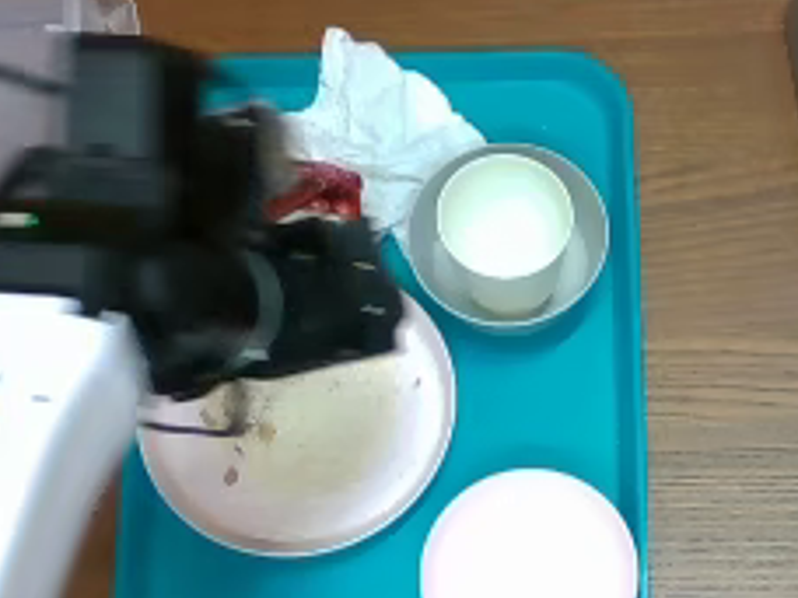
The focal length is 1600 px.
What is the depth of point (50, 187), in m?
0.61
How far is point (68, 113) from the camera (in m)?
0.61
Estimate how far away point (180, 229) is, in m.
0.59
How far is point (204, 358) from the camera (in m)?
0.68
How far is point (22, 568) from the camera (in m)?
0.48
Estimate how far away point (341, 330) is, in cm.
71.5
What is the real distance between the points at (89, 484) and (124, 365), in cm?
4.1
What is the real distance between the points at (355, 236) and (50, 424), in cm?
26.3
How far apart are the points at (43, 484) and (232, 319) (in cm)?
19.4
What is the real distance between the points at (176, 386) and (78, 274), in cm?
20.2
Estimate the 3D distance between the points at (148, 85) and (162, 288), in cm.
9.6
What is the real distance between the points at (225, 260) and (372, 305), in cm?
8.0
